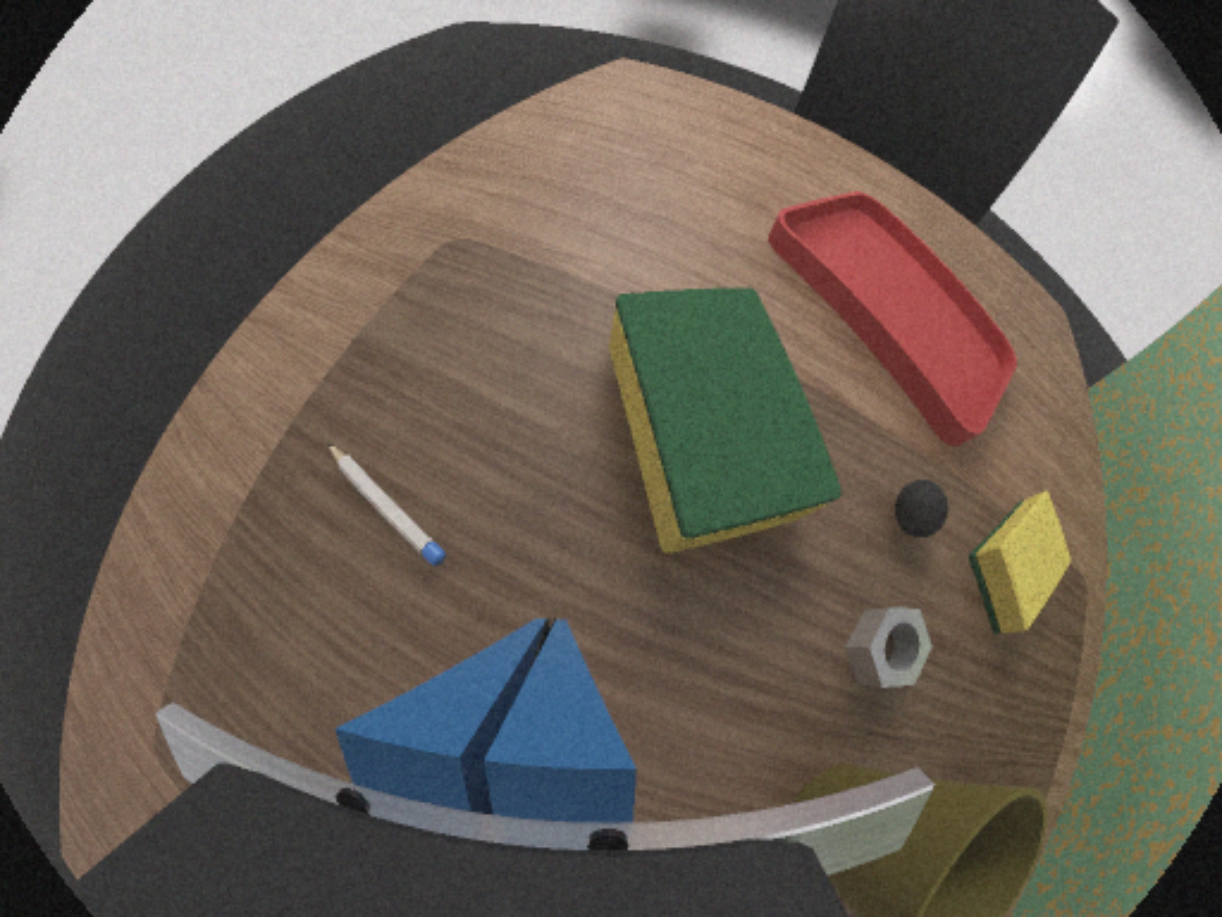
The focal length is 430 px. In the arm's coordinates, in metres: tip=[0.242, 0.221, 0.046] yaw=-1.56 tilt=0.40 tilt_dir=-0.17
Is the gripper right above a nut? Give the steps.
Nut: pixel (903, 650)
Spot straight below the gripper: (555, 625)
Offset right in the image ≈ 0.173 m
Offset up in the image ≈ -0.025 m
Image right, in the arm's axes = (cos(yaw), sin(yaw)) = (cos(-1.56), sin(-1.56)) = (0.011, -1.000)
Image up, in the arm's axes = (-sin(yaw), cos(yaw)) = (1.000, 0.011)
Move = offset right × image right + offset up × image up = 0.173 × (0.011, -1.000) + (-0.025) × (1.000, 0.011) = (-0.023, -0.173) m
Target = tip + move = (0.242, 0.221) + (-0.023, -0.173) = (0.219, 0.048) m
Length of the move = √((-0.023)² + (-0.173)²) = 0.175 m
Lined up (within 0.02 m)? 0.175 ≥ 0.02, so no
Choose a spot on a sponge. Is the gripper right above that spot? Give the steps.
Sponge: pixel (717, 416)
Spot straight below the gripper: (555, 625)
Offset right in the image ≈ 0.061 m
Offset up in the image ≈ 0.080 m
Image right, in the arm's axes = (cos(yaw), sin(yaw)) = (cos(-1.56), sin(-1.56)) = (0.011, -1.000)
Image up, in the arm's axes = (-sin(yaw), cos(yaw)) = (1.000, 0.011)
Move = offset right × image right + offset up × image up = 0.061 × (0.011, -1.000) + 0.080 × (1.000, 0.011) = (0.081, -0.060) m
Target = tip + move = (0.242, 0.221) + (0.081, -0.060) = (0.323, 0.161) m
Length of the move = √(0.081² + (-0.060)²) = 0.101 m
Lined up (within 0.02 m)? 0.101 ≥ 0.02, so no
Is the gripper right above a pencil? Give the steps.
Pencil: pixel (387, 507)
Spot straight below the gripper: (555, 625)
Offset right in the image ≈ -0.079 m
Offset up in the image ≈ 0.045 m
Image right, in the arm's axes = (cos(yaw), sin(yaw)) = (cos(-1.56), sin(-1.56)) = (0.011, -1.000)
Image up, in the arm's axes = (-sin(yaw), cos(yaw)) = (1.000, 0.011)
Move = offset right × image right + offset up × image up = -0.079 × (0.011, -1.000) + 0.045 × (1.000, 0.011) = (0.044, 0.079) m
Target = tip + move = (0.242, 0.221) + (0.044, 0.079) = (0.286, 0.300) m
Length of the move = √(0.044² + 0.079²) = 0.090 m
Lined up (within 0.02 m)? 0.090 ≥ 0.02, so no
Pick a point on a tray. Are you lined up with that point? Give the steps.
Tray: pixel (905, 304)
Spot straight below the gripper: (555, 625)
Offset right in the image ≈ 0.255 m
Offset up in the image ≈ 0.219 m
Image right, in the arm's axes = (cos(yaw), sin(yaw)) = (cos(-1.56), sin(-1.56)) = (0.011, -1.000)
Image up, in the arm's axes = (-sin(yaw), cos(yaw)) = (1.000, 0.011)
Move = offset right × image right + offset up × image up = 0.255 × (0.011, -1.000) + 0.219 × (1.000, 0.011) = (0.222, -0.253) m
Target = tip + move = (0.242, 0.221) + (0.222, -0.253) = (0.464, -0.032) m
Length of the move = √(0.222² + (-0.253)²) = 0.337 m
Lined up (within 0.02 m)? 0.337 ≥ 0.02, so no
